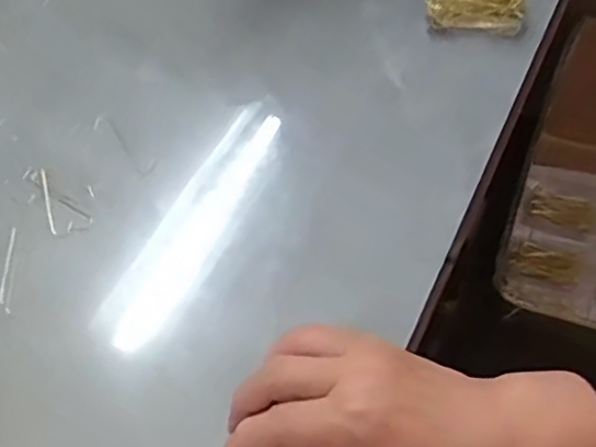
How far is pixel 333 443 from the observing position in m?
0.317

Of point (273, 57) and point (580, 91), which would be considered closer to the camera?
point (273, 57)

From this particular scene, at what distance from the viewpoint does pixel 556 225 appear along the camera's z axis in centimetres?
81.2

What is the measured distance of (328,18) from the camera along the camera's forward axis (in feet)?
1.908

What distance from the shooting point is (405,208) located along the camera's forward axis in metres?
0.476

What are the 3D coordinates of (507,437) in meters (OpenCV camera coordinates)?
(0.098, 0.100, 0.327)

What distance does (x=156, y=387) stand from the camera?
1.259 feet

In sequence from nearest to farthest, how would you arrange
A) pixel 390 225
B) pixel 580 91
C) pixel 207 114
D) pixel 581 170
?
pixel 390 225
pixel 207 114
pixel 580 91
pixel 581 170

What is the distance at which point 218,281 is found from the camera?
16.75 inches

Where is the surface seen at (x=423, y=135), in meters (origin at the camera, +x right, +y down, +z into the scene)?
(0.088, -0.061, 0.503)

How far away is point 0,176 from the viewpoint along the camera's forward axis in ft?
1.549

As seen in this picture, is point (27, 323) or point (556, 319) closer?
point (27, 323)

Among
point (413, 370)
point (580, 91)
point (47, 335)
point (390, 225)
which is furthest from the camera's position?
point (580, 91)

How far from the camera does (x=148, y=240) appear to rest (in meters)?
0.449

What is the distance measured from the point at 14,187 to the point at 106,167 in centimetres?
6.2

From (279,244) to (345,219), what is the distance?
0.164ft

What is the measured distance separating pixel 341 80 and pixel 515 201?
164mm

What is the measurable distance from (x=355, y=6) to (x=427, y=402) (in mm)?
362

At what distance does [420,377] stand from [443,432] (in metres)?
0.030

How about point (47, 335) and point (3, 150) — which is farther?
point (3, 150)

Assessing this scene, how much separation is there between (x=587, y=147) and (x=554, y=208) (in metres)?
0.077

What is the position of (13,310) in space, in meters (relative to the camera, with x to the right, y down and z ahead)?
(-0.169, 0.052, 0.411)

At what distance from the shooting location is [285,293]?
425 mm
